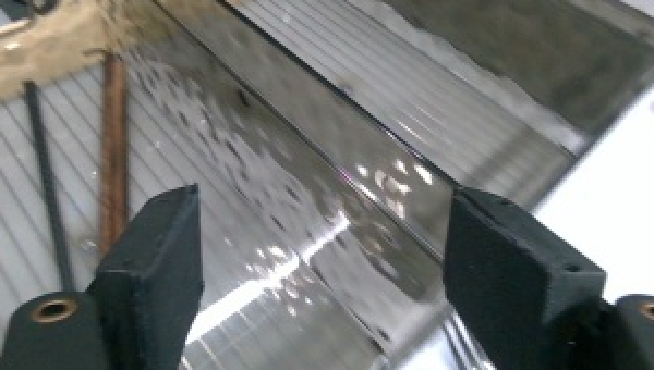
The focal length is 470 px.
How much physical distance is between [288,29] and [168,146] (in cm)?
13.4

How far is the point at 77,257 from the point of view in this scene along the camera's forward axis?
0.21 meters

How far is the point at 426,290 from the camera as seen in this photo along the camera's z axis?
16.2 cm

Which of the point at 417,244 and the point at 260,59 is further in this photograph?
the point at 260,59

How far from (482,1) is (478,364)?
0.716 ft

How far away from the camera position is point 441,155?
0.937 ft

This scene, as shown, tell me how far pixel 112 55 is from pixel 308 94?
15.7cm

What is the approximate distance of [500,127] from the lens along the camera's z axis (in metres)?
0.31

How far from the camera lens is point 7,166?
0.750 feet

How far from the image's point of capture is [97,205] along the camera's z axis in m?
0.22

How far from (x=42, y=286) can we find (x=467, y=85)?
0.28m

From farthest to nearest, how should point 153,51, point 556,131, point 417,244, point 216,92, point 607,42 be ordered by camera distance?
point 556,131 > point 607,42 > point 153,51 > point 216,92 > point 417,244

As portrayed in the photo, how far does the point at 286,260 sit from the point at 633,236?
0.19 m

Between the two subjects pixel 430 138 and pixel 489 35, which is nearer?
pixel 430 138

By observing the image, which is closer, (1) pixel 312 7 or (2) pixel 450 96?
(2) pixel 450 96

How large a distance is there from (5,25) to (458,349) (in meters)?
0.28

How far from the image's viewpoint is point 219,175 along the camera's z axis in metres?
0.25

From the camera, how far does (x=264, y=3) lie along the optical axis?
0.35m

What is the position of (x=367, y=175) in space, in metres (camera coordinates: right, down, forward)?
(0.017, -0.004, 0.203)

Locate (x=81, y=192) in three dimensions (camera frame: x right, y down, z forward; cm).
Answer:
(-12.3, 0.4, 22.7)

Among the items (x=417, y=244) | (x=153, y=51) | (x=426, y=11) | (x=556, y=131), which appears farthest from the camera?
(x=426, y=11)

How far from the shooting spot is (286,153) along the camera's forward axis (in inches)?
7.51

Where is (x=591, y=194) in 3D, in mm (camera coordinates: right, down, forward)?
(152, 6, 287)
